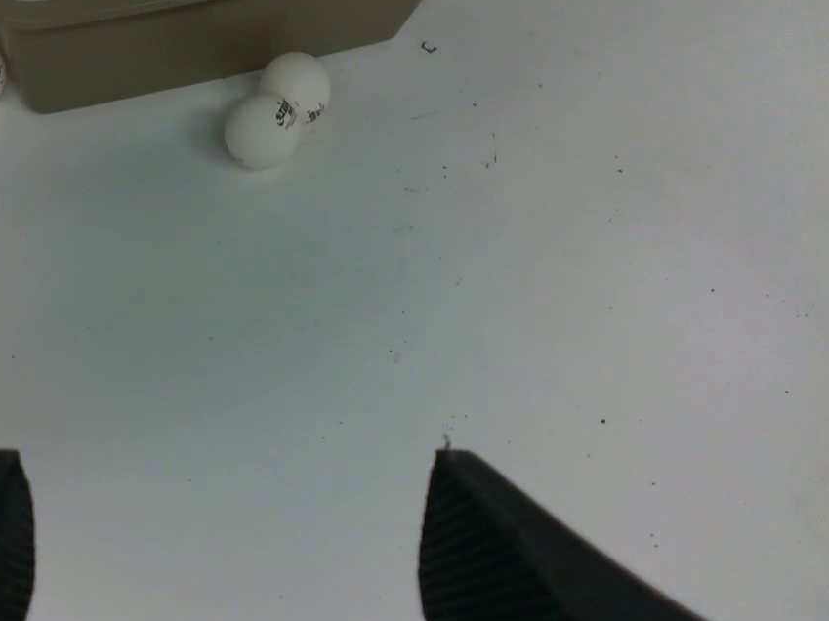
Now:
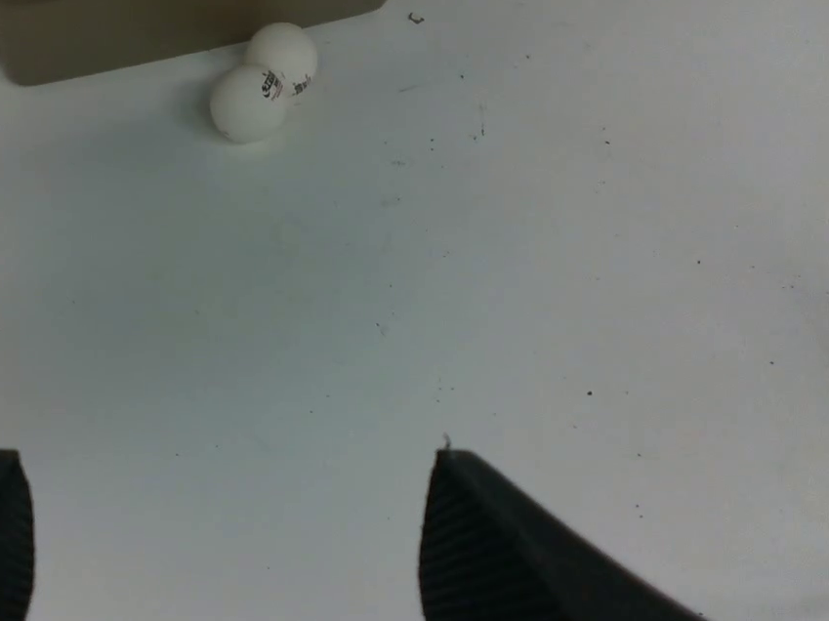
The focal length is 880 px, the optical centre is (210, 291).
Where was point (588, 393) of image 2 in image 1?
[603, 423]
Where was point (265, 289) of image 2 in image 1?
[278, 316]
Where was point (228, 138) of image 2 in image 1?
[243, 165]
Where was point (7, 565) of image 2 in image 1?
on the gripper
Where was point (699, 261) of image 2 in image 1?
[714, 290]
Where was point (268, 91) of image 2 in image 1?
[282, 119]
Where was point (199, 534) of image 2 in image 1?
[212, 562]
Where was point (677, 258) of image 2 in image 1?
[691, 287]
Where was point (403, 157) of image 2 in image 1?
[417, 185]
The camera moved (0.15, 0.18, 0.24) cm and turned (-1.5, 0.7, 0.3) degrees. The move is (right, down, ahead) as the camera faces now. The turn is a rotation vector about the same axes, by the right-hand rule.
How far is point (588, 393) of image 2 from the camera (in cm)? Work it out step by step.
In image 1: (603, 423)
Lens distortion: small
Corrected for the turn = (603, 423) rotated by (1.5, -0.7, -0.3) degrees = (589, 397)
Shift in y = 397 - 393 = 4 px, too small to triangulate
Depth by eye ≈ 41.2 cm
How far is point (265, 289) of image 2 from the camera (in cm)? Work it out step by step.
In image 1: (278, 316)
Lens distortion: small
Corrected for the turn = (278, 316) rotated by (1.5, -0.7, -0.3) degrees = (267, 293)
Shift in y = 293 - 289 = 4 px, too small to triangulate
Depth by eye ≈ 41.6 cm
